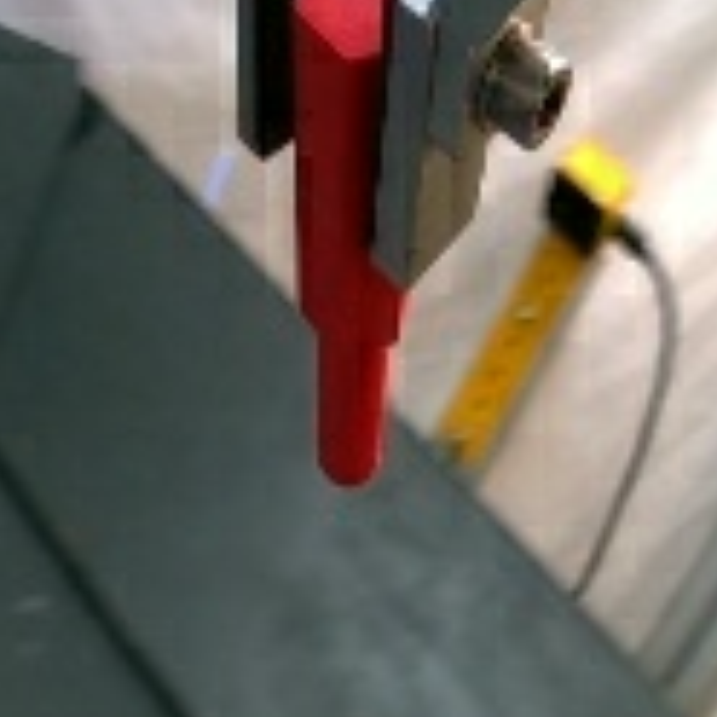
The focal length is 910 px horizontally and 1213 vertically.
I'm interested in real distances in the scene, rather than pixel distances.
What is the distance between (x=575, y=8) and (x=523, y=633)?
30.7 centimetres

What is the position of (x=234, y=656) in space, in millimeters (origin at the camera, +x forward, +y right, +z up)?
(516, -72, -128)

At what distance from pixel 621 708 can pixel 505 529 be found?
10.0 cm

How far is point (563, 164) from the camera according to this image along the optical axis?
0.564 m

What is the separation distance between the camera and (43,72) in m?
0.635

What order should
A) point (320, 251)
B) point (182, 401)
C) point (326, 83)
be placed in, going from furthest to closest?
1. point (182, 401)
2. point (320, 251)
3. point (326, 83)

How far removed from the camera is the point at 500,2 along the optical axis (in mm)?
104

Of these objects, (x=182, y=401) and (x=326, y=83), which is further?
(x=182, y=401)

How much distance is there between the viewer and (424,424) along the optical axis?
644 mm

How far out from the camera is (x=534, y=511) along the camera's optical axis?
624mm

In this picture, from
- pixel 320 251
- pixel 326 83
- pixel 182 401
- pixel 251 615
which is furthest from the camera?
pixel 182 401

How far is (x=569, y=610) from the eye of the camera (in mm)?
546

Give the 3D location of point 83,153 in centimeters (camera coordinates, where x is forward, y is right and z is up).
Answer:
(65.3, -20.2, 11.3)

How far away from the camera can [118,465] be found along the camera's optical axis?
21.93 inches

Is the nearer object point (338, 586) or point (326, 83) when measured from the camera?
point (326, 83)

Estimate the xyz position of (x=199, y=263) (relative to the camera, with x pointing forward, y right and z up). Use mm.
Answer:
(621, -110, 49)

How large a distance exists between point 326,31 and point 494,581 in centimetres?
45.0

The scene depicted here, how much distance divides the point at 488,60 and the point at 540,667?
45.8 cm

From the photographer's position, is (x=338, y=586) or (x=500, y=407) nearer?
(x=338, y=586)

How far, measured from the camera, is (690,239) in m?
0.585

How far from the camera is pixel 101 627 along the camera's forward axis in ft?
1.699

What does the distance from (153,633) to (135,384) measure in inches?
4.94

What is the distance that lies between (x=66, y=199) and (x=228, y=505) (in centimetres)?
21.6
